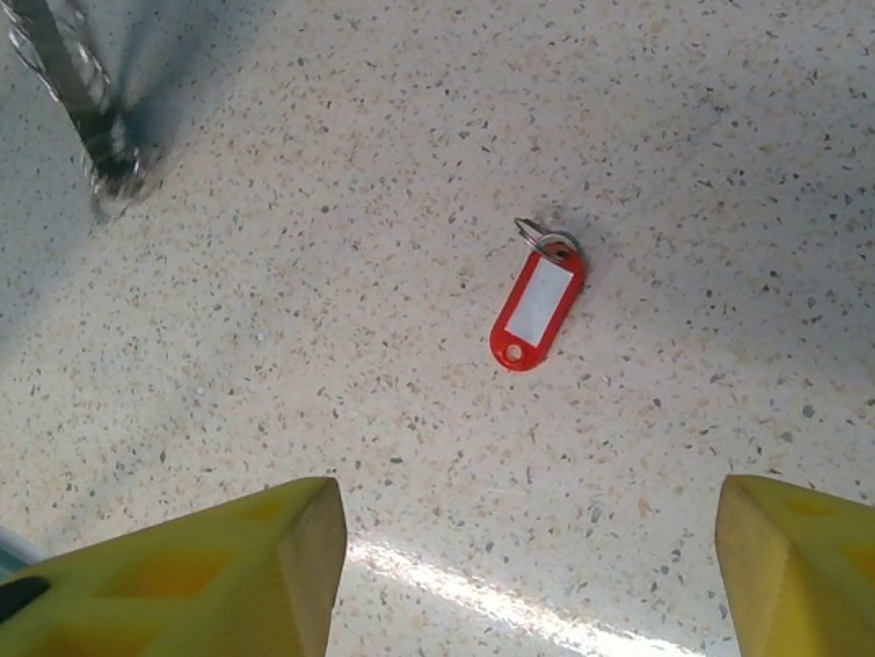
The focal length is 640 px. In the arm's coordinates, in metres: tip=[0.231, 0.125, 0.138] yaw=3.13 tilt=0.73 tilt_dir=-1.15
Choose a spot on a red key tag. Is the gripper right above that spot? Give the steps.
Red key tag: at (552, 280)
Where the gripper would land: (666, 446)
Gap right in the image ≈ -0.037 m
Gap up in the image ≈ 0.058 m
Image right, in the arm's axes = (cos(yaw), sin(yaw)) = (cos(3.13), sin(3.13)) = (-1.000, 0.012)
Image up, in the arm's axes = (-sin(yaw), cos(yaw)) = (-0.012, -1.000)
Move = gap right * image right + gap up * image up = -0.037 * (-1.000, 0.012) + 0.058 * (-0.012, -1.000) = (0.036, -0.058) m
Target = tip + move = (0.231, 0.125) + (0.036, -0.058) = (0.267, 0.067) m
Distance to move = sqrt(0.036^2 + (-0.058)^2) = 0.068 m
Lined up (within 0.02 m)? 0.068 >= 0.02, so no
